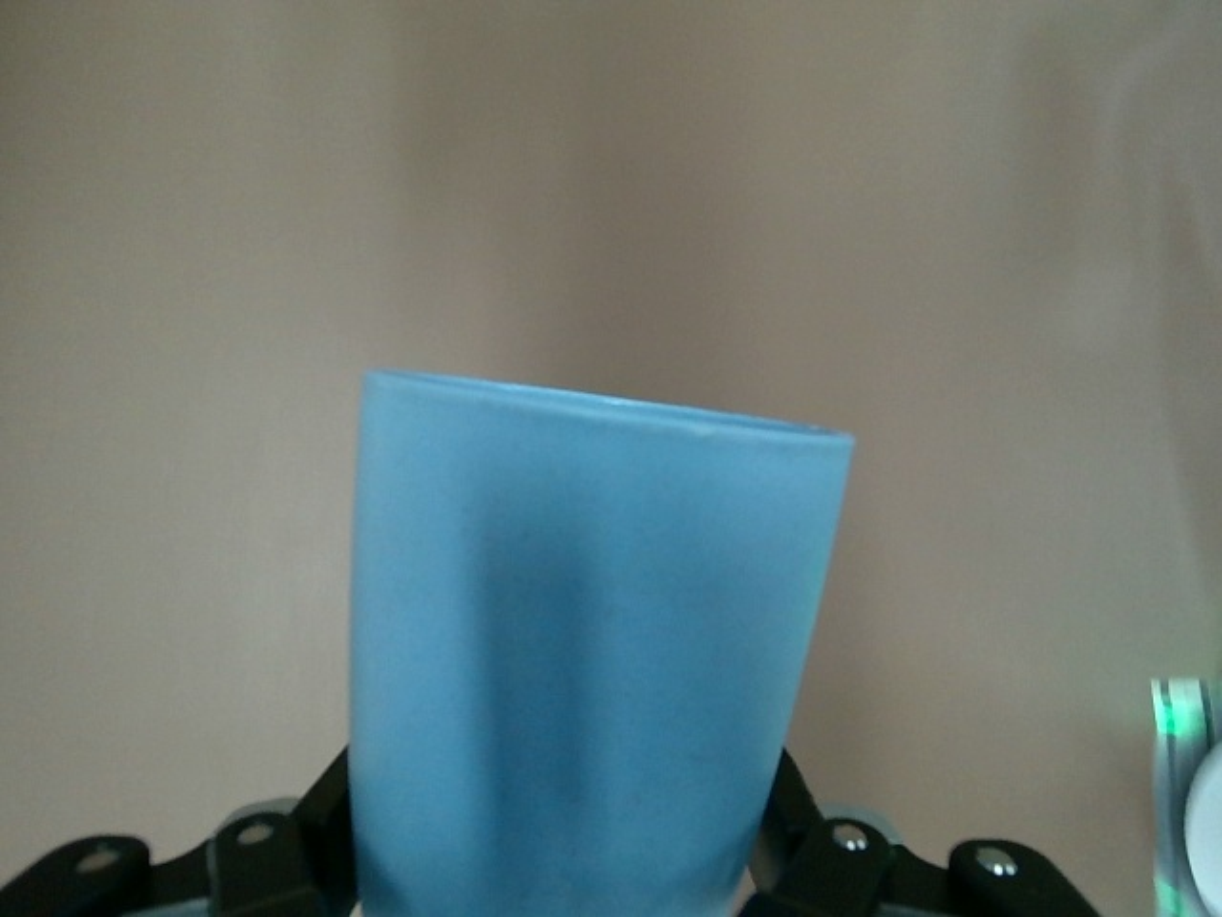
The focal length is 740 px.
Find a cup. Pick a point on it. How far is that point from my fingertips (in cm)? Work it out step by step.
Where the fingertips would meet: pixel (570, 746), depth: about 16.4 cm
Cup: pixel (594, 669), depth: about 9.1 cm
Forward = object depth - fingertip depth = 9.1 - 16.4 = -7.3 cm
Right of the fingertips: about 0.8 cm
Down from the fingertips: about -3.7 cm
Straight-line distance = sqrt(forward^2 + right^2 + down^2) = sqrt((-7.3)^2 + 0.8^2 + (-3.7)^2) = 8.2 cm
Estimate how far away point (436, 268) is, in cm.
46.3
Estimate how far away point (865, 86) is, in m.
0.541
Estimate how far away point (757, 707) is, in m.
0.102
